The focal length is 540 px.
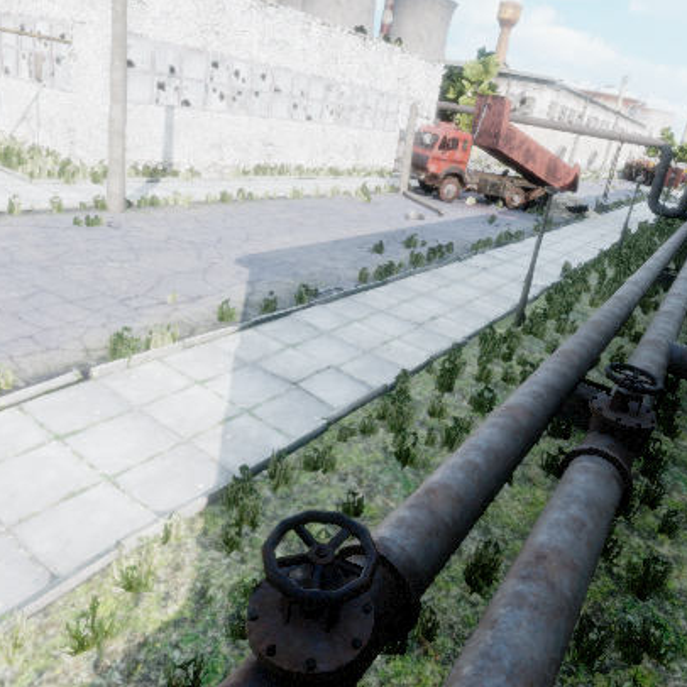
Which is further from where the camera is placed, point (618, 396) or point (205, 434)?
point (205, 434)

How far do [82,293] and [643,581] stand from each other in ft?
33.4

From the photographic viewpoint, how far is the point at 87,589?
5.21 meters

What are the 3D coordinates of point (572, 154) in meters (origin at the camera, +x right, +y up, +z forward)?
(24.22, 19.90, 53.14)

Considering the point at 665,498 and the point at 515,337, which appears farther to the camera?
the point at 515,337

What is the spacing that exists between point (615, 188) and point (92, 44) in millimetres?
54269

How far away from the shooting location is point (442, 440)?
7657 mm

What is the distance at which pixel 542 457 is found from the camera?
7504 mm

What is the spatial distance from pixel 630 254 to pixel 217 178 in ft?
60.4

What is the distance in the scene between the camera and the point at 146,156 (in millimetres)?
22556

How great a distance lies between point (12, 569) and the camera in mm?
5314

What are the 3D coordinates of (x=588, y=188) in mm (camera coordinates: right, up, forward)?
(24815, 15685, 51272)

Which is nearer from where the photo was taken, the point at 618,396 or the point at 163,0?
the point at 618,396

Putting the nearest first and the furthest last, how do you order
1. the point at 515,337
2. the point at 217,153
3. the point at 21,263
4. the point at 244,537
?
the point at 244,537 → the point at 515,337 → the point at 21,263 → the point at 217,153

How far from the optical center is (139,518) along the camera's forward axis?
588cm

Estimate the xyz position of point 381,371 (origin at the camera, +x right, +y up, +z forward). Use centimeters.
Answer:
(70, -45, 955)

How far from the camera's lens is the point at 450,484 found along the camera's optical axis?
16.2ft

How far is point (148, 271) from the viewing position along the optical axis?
1238cm

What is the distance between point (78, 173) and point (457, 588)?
65.1 feet

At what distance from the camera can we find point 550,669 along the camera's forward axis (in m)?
3.62

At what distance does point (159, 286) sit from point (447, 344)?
6097mm

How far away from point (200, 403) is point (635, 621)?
582 cm

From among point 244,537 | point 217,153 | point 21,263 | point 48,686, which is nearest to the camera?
point 48,686
